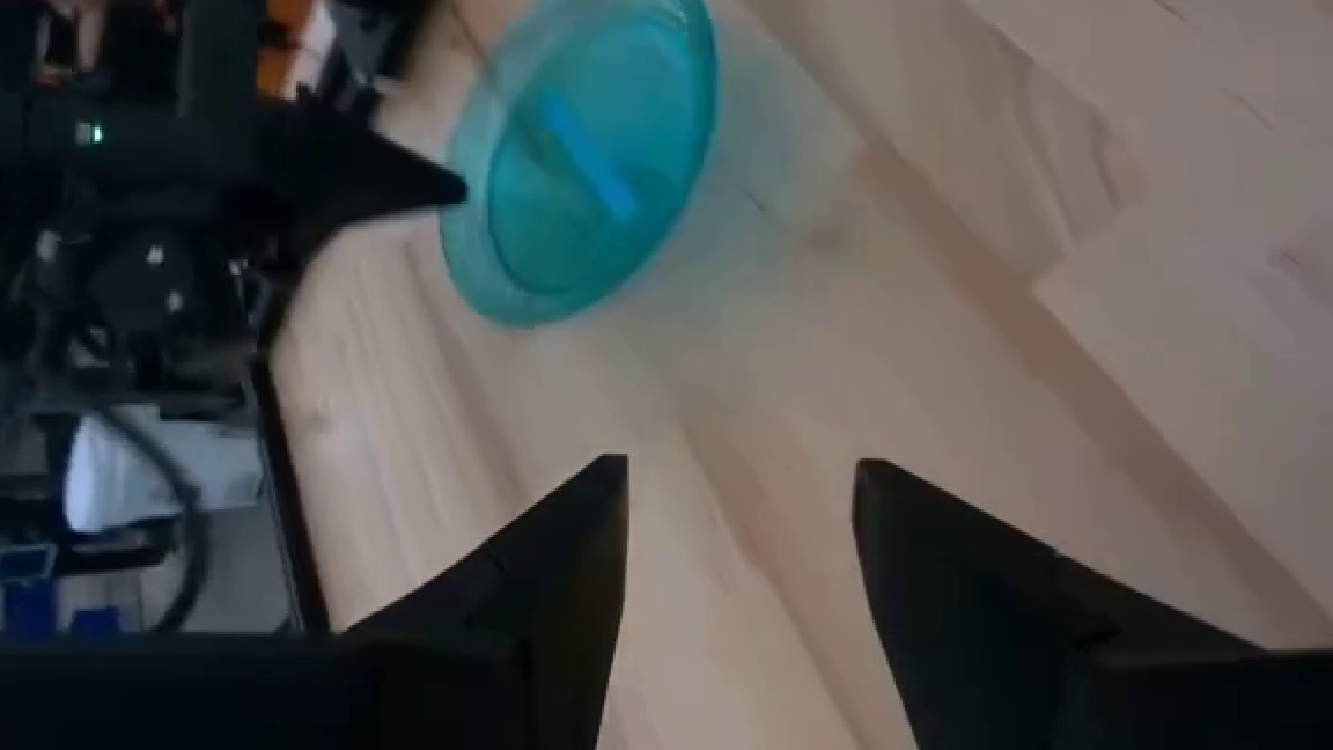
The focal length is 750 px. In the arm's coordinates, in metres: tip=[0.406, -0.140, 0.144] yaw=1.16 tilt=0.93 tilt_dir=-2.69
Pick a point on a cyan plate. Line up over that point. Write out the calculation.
Cyan plate: at (579, 140)
Going straight down, the gripper lands at: (1094, 505)
Gap right in the image ~ -0.192 m
Gap up in the image ~ 0.170 m
Image right, in the arm's axes = (cos(yaw), sin(yaw)) = (cos(1.16), sin(1.16)) = (0.399, 0.917)
Image up, in the arm's axes = (-sin(yaw), cos(yaw)) = (-0.917, 0.399)
Move = gap right * image right + gap up * image up = -0.192 * (0.399, 0.917) + 0.170 * (-0.917, 0.399) = (-0.232, -0.108) m
Target = tip + move = (0.406, -0.140) + (-0.232, -0.108) = (0.174, -0.248) m
Length of the move = sqrt((-0.232)**2 + (-0.108)**2) = 0.256 m
Already lined up (within 0.02 m)? 0.256 >= 0.02, so no
